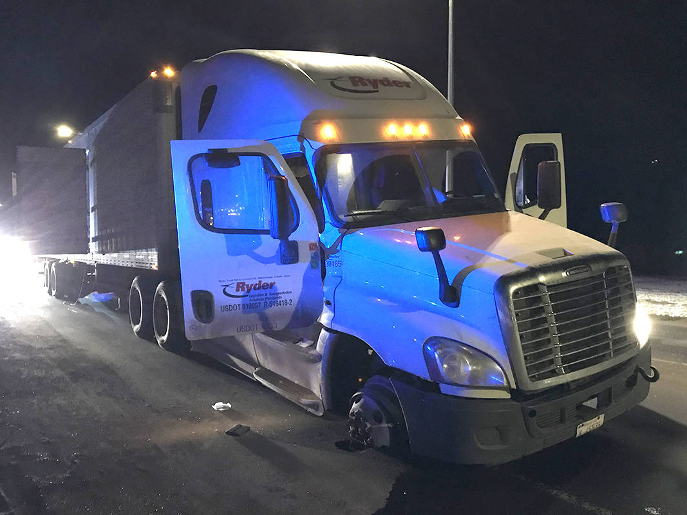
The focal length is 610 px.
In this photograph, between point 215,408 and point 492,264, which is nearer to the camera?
point 492,264

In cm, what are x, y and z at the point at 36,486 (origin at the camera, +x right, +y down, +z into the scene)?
(-224, 167, 446)

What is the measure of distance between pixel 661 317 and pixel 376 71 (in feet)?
23.9

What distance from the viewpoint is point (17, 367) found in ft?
25.9

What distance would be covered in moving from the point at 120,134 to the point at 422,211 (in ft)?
20.2

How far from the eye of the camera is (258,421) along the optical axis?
5741 mm

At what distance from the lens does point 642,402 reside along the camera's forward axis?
5.93m

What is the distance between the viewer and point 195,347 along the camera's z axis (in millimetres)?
7288

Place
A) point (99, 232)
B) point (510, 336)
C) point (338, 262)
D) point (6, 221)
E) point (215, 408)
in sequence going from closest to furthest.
point (510, 336) → point (338, 262) → point (215, 408) → point (99, 232) → point (6, 221)

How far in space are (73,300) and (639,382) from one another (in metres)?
12.1

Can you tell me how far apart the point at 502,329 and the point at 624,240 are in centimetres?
2889

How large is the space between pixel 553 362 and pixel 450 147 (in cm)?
242

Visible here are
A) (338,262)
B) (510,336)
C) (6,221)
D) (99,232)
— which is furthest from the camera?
(6,221)

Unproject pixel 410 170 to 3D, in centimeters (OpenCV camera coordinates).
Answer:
(59, -76, 534)

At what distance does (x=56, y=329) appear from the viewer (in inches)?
415

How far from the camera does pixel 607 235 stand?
27799mm

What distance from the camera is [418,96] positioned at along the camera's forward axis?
5.99 metres

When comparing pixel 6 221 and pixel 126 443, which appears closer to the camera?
pixel 126 443

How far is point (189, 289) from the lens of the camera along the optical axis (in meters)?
5.07

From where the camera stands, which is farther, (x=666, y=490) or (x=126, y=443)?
(x=126, y=443)

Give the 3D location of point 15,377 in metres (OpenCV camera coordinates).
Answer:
(-3.98, 1.45, 7.41)

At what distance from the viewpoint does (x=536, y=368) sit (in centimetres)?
396

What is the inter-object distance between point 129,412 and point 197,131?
3.31m
